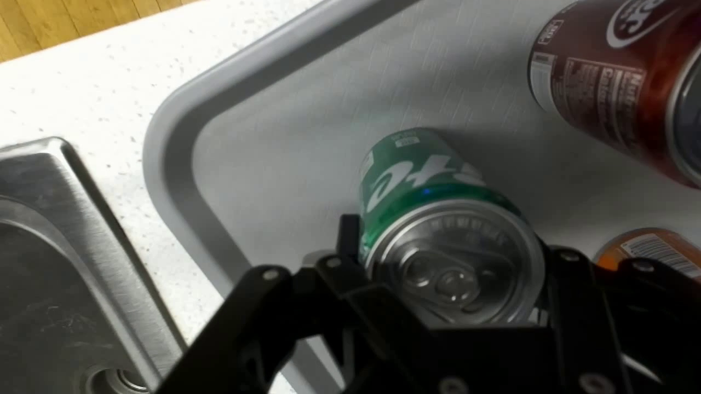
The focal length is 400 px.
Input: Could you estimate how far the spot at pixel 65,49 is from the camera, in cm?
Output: 21
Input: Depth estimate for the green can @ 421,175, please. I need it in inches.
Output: 6
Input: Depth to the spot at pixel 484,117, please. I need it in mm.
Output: 207
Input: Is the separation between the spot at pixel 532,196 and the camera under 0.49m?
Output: yes
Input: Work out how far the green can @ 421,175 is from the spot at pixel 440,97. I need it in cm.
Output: 8
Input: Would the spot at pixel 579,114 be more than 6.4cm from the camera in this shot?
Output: yes
